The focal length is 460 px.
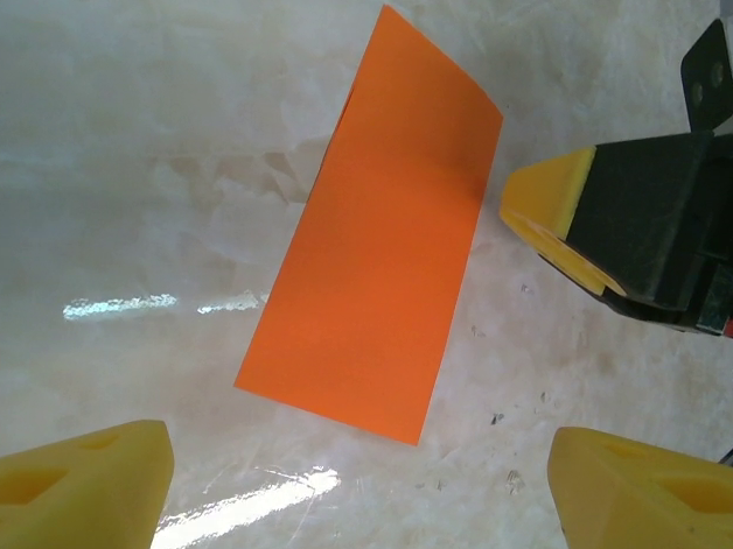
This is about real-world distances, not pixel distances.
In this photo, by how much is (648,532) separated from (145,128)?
165 millimetres

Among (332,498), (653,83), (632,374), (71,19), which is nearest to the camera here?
(71,19)

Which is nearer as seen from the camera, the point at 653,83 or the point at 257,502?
the point at 257,502

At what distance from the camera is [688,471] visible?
0.072 m

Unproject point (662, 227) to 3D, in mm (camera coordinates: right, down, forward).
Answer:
(93, -15, 145)

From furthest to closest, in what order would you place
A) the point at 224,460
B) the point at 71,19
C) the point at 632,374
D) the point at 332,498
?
1. the point at 632,374
2. the point at 332,498
3. the point at 224,460
4. the point at 71,19

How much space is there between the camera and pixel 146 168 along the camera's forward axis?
0.150 metres

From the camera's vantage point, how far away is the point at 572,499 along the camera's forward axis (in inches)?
3.37

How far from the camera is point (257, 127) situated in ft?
0.575

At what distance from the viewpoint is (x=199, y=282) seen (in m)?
0.160

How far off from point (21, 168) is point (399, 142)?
151 millimetres

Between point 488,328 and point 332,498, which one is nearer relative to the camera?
point 332,498

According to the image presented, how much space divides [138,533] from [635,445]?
0.090 metres

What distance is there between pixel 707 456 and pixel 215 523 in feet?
1.741

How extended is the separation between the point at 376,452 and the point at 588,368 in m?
0.198

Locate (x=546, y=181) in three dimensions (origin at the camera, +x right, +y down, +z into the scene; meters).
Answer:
(0.064, -0.033, 0.164)

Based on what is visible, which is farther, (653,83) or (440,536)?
(653,83)

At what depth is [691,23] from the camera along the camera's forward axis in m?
0.487

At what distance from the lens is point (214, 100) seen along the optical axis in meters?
0.165

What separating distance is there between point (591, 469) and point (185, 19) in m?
0.179

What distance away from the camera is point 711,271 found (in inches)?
5.76

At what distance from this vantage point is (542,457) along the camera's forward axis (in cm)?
28.9

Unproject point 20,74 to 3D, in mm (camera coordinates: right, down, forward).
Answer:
(-100, -58, 130)
